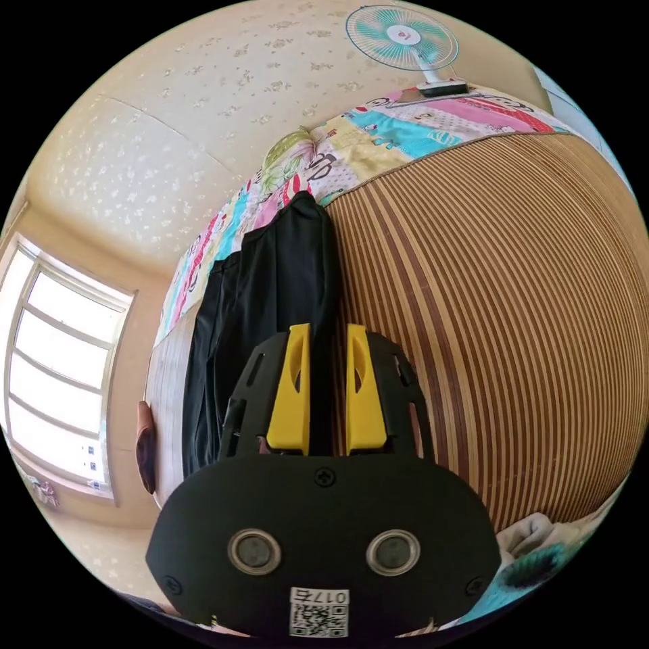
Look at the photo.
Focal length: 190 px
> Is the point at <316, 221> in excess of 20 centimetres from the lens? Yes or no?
yes
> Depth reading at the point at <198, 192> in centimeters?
78.9 centimetres
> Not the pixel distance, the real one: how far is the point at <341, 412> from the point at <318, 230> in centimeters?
24.9 centimetres
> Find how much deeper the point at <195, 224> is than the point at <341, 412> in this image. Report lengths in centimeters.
79.7 centimetres
